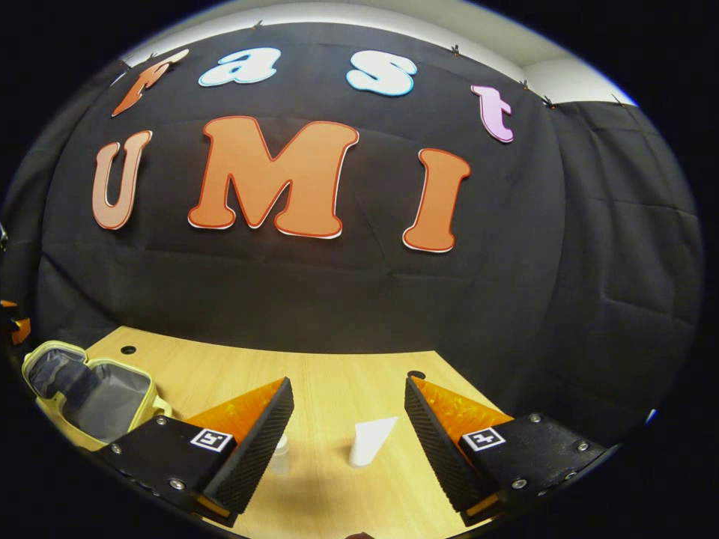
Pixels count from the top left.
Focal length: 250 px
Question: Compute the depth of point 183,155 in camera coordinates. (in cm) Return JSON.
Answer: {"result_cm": 35.7}

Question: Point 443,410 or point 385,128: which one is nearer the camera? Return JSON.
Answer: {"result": "point 443,410"}

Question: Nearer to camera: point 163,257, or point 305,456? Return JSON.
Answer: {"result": "point 305,456"}

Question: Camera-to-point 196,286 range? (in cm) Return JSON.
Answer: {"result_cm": 47.0}

